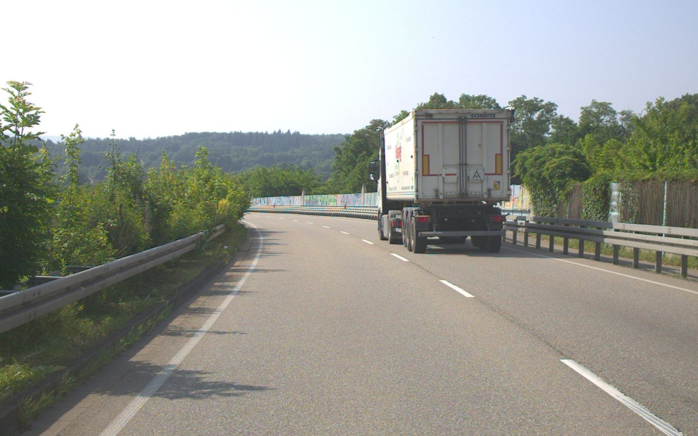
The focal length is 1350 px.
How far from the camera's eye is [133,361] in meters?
12.8

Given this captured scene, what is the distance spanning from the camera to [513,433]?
885cm

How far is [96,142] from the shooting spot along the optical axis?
1677 centimetres

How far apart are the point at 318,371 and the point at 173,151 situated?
59.0 ft

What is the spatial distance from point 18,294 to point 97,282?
3116 mm

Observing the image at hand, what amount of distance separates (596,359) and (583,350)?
2.54 feet

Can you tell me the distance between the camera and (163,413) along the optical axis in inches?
382

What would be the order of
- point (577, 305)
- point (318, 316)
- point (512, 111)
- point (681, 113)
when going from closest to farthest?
point (318, 316), point (577, 305), point (512, 111), point (681, 113)

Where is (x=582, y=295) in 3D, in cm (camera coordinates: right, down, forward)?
(355, 117, 2044)

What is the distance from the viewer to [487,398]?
10274 millimetres

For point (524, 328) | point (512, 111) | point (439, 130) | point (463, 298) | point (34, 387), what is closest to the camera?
point (34, 387)

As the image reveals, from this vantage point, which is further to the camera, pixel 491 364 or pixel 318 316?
pixel 318 316

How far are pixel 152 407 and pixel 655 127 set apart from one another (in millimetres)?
36405

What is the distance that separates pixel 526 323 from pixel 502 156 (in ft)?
61.7

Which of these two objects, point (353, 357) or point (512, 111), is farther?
point (512, 111)

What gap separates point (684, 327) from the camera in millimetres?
15678

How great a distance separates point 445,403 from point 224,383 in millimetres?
2073

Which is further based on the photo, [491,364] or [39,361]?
[491,364]

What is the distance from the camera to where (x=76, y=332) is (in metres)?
13.8

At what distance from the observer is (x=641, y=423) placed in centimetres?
918

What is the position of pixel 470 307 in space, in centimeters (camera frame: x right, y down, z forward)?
(165, 121, 1827)

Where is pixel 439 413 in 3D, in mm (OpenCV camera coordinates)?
(649, 1392, 9633)

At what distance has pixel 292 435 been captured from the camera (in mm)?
8725
